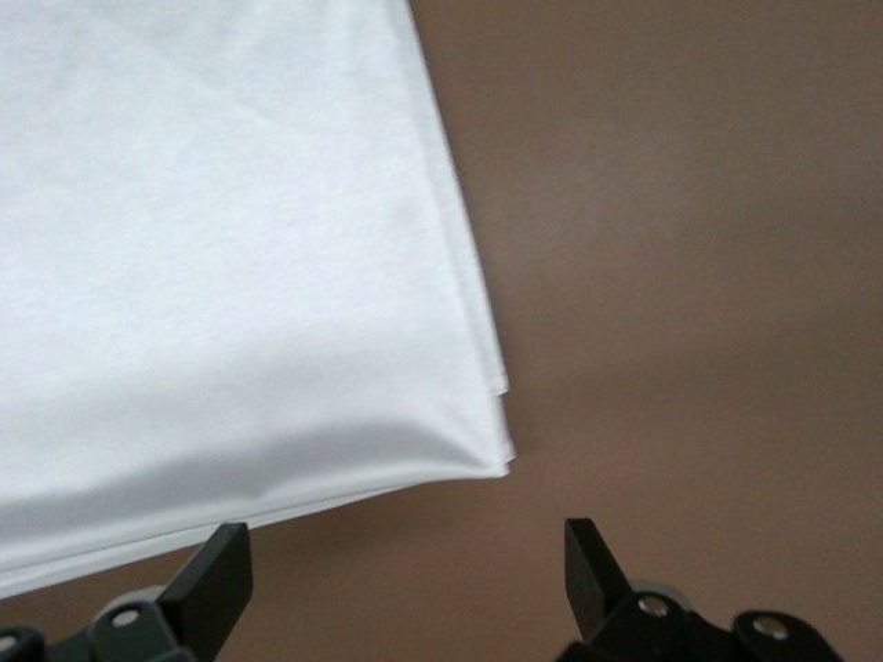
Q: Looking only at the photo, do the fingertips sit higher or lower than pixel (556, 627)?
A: Higher.
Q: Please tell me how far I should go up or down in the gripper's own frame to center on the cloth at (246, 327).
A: Up 4.8 cm.
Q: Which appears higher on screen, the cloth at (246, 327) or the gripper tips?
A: The cloth at (246, 327).
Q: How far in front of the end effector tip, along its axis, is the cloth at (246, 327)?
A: 12.9 cm.
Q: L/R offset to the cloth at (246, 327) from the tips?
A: Left 9.4 cm.
